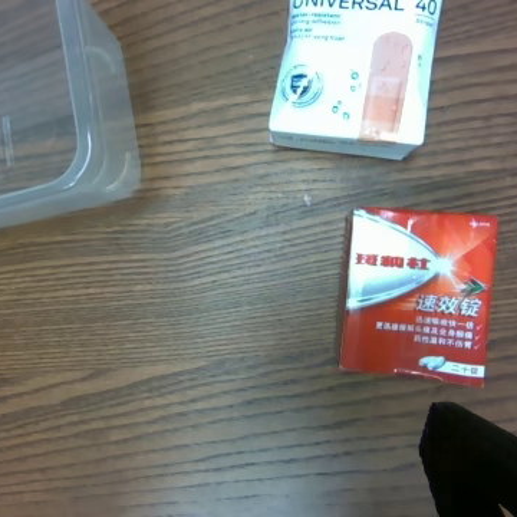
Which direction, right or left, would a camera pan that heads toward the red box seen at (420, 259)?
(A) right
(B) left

(A) right

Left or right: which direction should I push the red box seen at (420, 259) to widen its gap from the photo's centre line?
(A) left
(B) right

(B) right

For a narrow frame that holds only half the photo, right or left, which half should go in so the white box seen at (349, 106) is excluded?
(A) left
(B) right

(A) left

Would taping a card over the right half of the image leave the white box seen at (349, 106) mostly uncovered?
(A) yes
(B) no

(B) no

